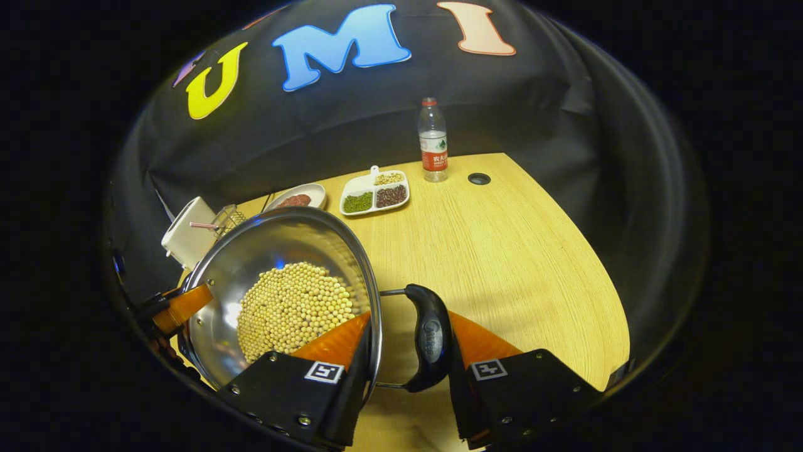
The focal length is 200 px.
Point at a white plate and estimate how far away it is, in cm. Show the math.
Location: (361, 184)
Edges: (341, 195), (408, 182)
Apparent span = sqrt((408 - 341)^2 + (195 - 182)^2) = 68 px
Real span ≈ 17.0 cm
Depth = focal length * real span / apparent span = 200 * 17.0 / 68 = 50.0 cm
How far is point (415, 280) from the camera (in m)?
0.29
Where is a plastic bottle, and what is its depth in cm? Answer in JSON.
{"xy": [430, 118], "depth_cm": 36.7}
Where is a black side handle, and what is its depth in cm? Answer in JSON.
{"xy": [433, 325], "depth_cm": 10.4}
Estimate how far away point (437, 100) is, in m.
0.42
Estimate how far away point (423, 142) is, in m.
0.41
